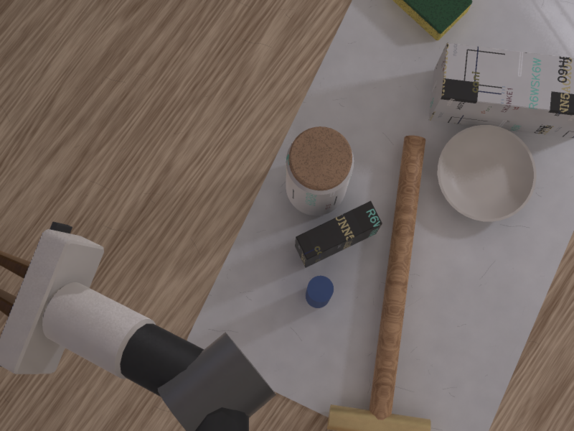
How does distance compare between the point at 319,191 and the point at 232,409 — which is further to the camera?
the point at 319,191

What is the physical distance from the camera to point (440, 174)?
3.534ft

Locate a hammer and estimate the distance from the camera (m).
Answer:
(391, 310), 1.045 m

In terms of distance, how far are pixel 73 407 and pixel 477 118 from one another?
0.56m

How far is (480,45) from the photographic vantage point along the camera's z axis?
1.13m

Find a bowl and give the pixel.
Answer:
[486, 173]

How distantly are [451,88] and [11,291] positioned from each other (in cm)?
54.2

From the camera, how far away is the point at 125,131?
3.636 ft

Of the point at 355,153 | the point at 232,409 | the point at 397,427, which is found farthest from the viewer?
the point at 355,153

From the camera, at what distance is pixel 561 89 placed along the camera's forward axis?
3.350ft

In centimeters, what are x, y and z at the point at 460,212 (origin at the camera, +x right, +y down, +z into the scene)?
(19.6, -0.4, 106.7)

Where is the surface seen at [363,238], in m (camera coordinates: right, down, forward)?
(0.087, 0.026, 1.071)

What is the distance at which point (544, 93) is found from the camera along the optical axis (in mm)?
1020

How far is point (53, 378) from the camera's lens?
105.8 centimetres

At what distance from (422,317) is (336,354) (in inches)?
4.21

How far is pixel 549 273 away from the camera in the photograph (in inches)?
42.46

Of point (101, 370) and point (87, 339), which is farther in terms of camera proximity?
point (101, 370)

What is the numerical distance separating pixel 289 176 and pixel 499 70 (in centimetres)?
26.2

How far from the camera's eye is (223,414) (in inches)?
25.08
